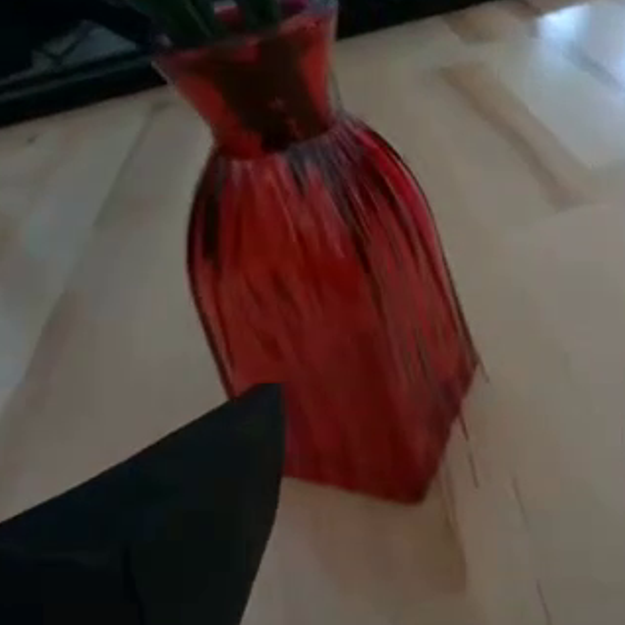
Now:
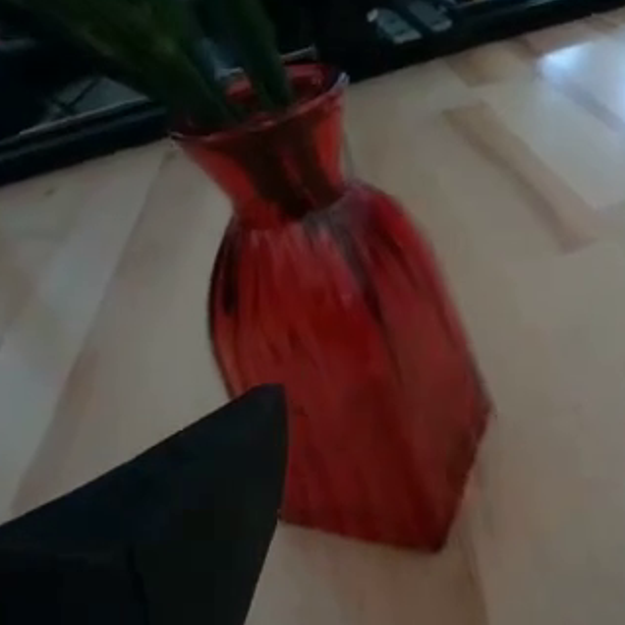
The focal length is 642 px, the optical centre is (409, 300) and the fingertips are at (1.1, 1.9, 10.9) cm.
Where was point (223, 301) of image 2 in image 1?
[202, 239]
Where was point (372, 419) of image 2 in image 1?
[355, 364]
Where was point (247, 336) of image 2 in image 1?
[228, 278]
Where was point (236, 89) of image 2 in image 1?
[221, 10]
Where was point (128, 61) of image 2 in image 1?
out of view
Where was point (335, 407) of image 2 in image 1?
[317, 358]
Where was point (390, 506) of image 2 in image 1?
[371, 457]
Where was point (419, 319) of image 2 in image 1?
[407, 266]
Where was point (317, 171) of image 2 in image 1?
[303, 100]
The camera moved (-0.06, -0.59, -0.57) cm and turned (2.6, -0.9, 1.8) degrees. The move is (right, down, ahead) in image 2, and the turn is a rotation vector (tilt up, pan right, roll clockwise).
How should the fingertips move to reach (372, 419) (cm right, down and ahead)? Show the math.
Match in image 1: (355, 364)
Lens distortion: small
Without the rotation = (355, 364) rotated by (-2.6, 0.9, -1.8) degrees = (367, 395)
Disparity in y = 395 − 419 = -24 px
Pixels from centre = 395 − 300 = 95 px
Depth = (focal length × move down − pixels from centre × move ahead) / disparity = (642 × (-0.59) − 95 × (-0.57)) / (-24) = (-378.78 − (-54.15)) / (-24) = -324.63 / (-24) = 13.5 cm
Right of the camera = (x − centre x) × depth / focal length = (372 − 409) × 13.5 / 642 = -0.8 cm
Down from the camera = (y − centre y) × depth / focal length = (419 − 300) × 13.5 / 642 = 2.5 cm
From the fingertips = (right, down, depth) − fingertips = (-0.8, 2.5, 13.5) − (1.1, 1.9, 10.9) = (-1.9, 0.6, 2.6) cm
Between the fingers? no
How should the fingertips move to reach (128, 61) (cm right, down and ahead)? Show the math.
Match in image 1: out of view, so can't triangulate
Depth by eye ≈ 10.9 cm
Right of the camera = (x − centre x) × depth / focal length = (128 − 409) × 10.9 / 642 = -4.8 cm
Down from the camera = (y − centre y) × depth / focal length = (61 − 300) × 10.9 / 642 = -4.1 cm
From the fingertips = (right, down, depth) − fingertips = (-4.8, -4.1, 10.9) − (1.1, 1.9, 10.9) = (-5.9, -6.0, 0.0) cm
Between the fingers? no
